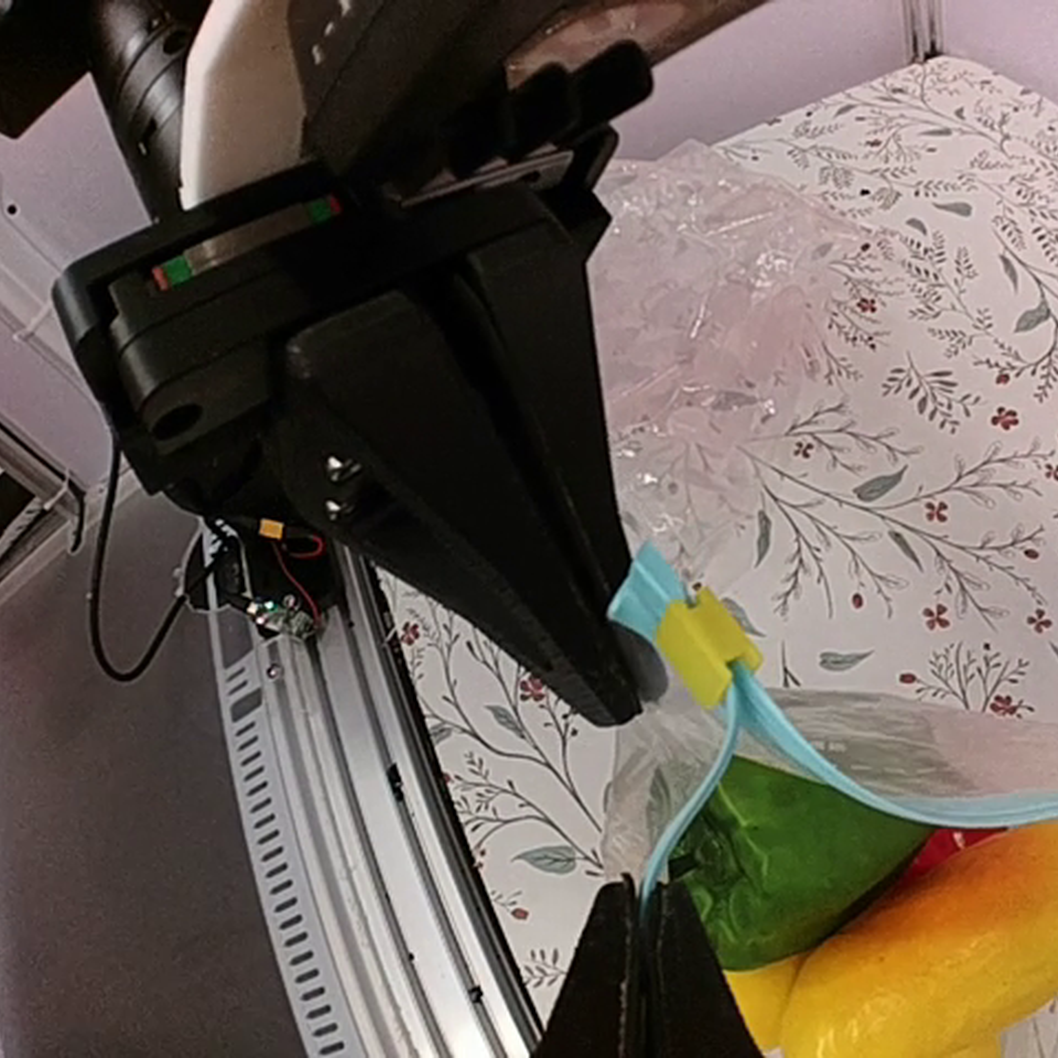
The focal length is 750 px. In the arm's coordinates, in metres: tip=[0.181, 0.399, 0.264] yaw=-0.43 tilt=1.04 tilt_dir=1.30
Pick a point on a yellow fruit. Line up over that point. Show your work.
Yellow fruit: at (970, 946)
Where the gripper would land: (744, 931)
Gap right in the picture ≈ 0.058 m
Gap up in the picture ≈ -0.012 m
Picture right, in the arm's axes = (cos(yaw), sin(yaw)) = (cos(-0.43), sin(-0.43)) = (0.909, -0.417)
Picture up, in the arm's axes = (-sin(yaw), cos(yaw)) = (0.417, 0.909)
Move = gap right · picture right + gap up · picture up = 0.058 · (0.909, -0.417) + (-0.012) · (0.417, 0.909) = (0.048, -0.035) m
Goal = tip + move = (0.181, 0.399) + (0.048, -0.035) = (0.229, 0.364) m
Distance to move = √(0.048² + (-0.035)²) = 0.059 m
Already lined up (within 0.02 m)? 0.059 ≥ 0.02, so no
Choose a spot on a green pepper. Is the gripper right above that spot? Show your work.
Green pepper: at (779, 858)
Where the gripper would land: (744, 931)
Gap right in the picture ≈ 0.011 m
Gap up in the picture ≈ 0.017 m
Picture right, in the arm's axes = (cos(yaw), sin(yaw)) = (cos(-0.43), sin(-0.43)) = (0.909, -0.417)
Picture up, in the arm's axes = (-sin(yaw), cos(yaw)) = (0.417, 0.909)
Move = gap right · picture right + gap up · picture up = 0.011 · (0.909, -0.417) + 0.017 · (0.417, 0.909) = (0.017, 0.011) m
Goal = tip + move = (0.181, 0.399) + (0.017, 0.011) = (0.198, 0.410) m
Distance to move = √(0.017² + 0.011²) = 0.02025 m
Lined up (within 0.02 m)? 0.02025 ≥ 0.02, so no
